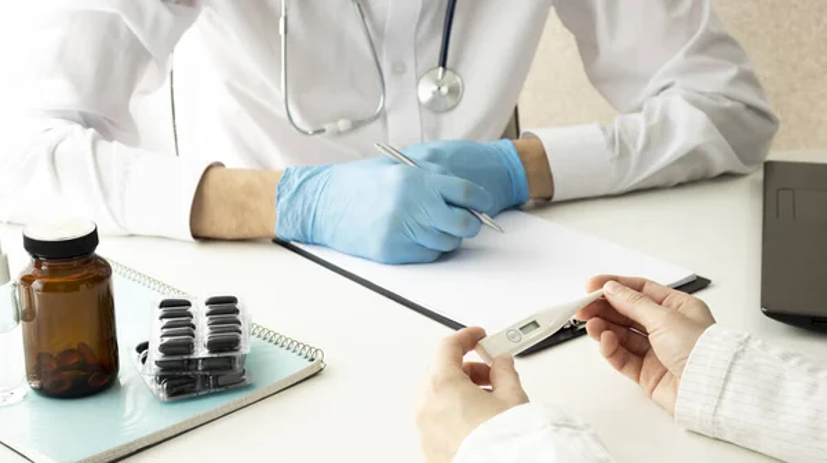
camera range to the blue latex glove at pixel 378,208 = 116.0 centimetres
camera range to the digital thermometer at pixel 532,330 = 95.7 centimetres
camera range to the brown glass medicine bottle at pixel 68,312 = 90.7 centimetres
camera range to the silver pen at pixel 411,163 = 120.7 centimetres
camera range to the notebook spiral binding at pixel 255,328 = 101.3 centimetres
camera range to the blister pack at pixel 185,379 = 92.6 centimetres
